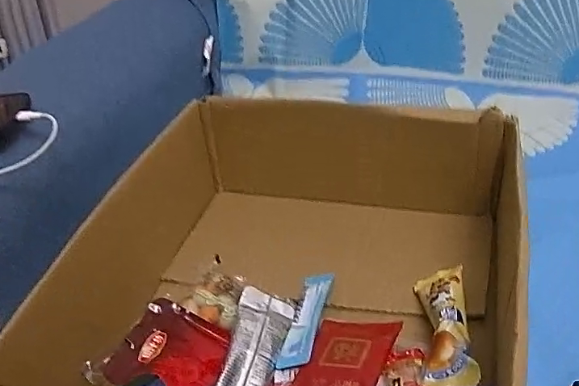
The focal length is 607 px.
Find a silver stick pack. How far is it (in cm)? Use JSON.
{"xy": [248, 369], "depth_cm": 37.5}
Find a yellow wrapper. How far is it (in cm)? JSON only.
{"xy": [446, 323], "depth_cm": 38.7}
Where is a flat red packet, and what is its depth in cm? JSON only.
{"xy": [345, 361], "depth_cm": 38.0}
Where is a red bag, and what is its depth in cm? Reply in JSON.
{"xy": [167, 353], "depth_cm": 37.0}
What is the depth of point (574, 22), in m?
0.695
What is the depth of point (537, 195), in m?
0.594
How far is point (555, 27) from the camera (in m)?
0.703
